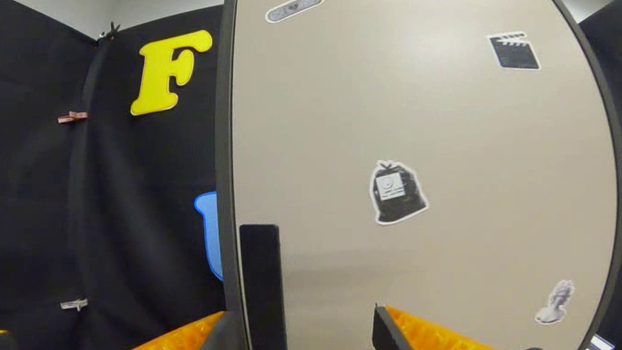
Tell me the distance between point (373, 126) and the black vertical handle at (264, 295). Roughly 0.161 meters.
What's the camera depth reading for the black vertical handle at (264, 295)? About 0.198 meters from the camera.
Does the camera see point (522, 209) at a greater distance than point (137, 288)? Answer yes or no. No
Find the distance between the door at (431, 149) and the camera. Roughly 0.195 meters from the viewpoint.
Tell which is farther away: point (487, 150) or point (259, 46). Point (259, 46) lies farther out.
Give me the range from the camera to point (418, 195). Somewhere near 0.193 meters.
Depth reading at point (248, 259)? Its depth is about 0.202 meters.
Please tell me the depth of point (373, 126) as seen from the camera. Around 0.203 meters.
